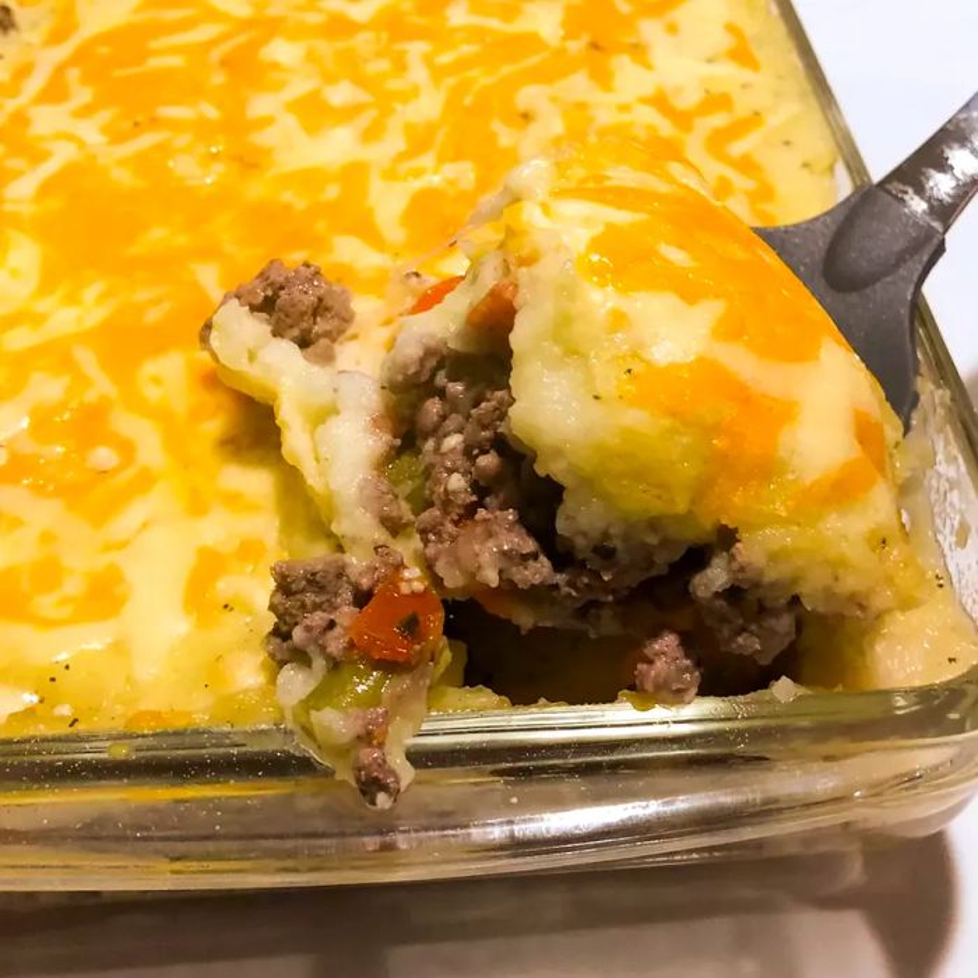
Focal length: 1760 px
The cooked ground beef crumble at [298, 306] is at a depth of 331 millimeters.
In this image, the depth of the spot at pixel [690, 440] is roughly 274 millimeters.
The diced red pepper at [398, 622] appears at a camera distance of 282 millimeters.
